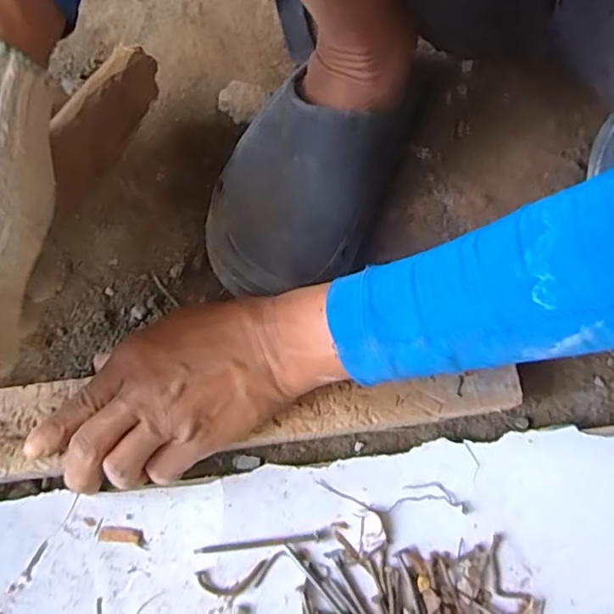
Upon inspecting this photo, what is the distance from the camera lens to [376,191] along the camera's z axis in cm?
42.3

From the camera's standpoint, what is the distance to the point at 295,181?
38.4 cm

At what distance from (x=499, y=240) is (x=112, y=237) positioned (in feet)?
0.96

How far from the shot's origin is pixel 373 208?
420 mm

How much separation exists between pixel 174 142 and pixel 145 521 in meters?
0.29

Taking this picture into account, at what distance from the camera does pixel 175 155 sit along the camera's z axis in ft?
1.46

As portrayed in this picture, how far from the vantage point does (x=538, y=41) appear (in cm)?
34.8

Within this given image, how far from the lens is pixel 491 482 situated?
35.6cm

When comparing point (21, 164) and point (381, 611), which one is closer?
point (21, 164)

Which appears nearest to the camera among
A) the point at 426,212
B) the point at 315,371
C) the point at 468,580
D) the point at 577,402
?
the point at 315,371

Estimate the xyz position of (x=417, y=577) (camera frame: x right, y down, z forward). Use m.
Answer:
(0.067, 0.164, 0.333)

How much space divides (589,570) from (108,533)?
0.978 feet

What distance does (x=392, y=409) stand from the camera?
34.7 centimetres

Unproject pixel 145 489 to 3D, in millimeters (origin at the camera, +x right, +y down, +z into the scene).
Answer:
(-103, 116, 349)

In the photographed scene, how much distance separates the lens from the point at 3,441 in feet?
1.10

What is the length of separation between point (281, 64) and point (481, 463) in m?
0.37

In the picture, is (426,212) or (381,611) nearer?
(381,611)

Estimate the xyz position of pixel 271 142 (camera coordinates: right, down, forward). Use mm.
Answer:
(-26, -120, 400)

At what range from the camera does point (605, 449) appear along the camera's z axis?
36.6 centimetres

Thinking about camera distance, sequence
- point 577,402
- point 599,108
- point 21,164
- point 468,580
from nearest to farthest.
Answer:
1. point 21,164
2. point 468,580
3. point 577,402
4. point 599,108

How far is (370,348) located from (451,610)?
175 millimetres

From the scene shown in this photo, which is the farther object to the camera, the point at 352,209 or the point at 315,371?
the point at 352,209

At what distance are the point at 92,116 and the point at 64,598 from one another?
293 millimetres
